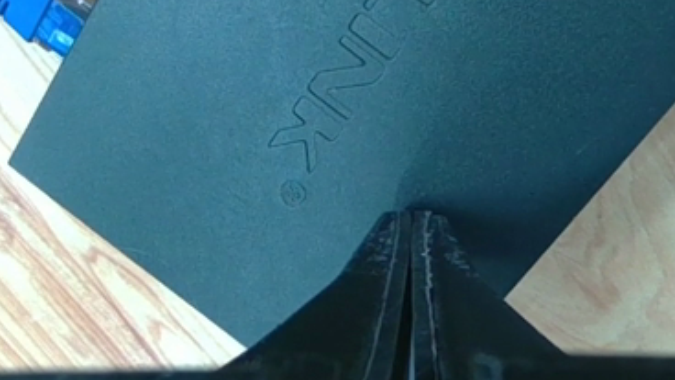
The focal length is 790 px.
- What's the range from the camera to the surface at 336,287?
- 10.8 cm
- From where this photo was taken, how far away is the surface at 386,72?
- 14.5 cm
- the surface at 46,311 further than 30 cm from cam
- nope
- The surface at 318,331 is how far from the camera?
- 9.2 cm
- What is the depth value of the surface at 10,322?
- 22.1 cm
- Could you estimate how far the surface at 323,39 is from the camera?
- 14.6 cm
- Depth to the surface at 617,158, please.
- 14.0 cm
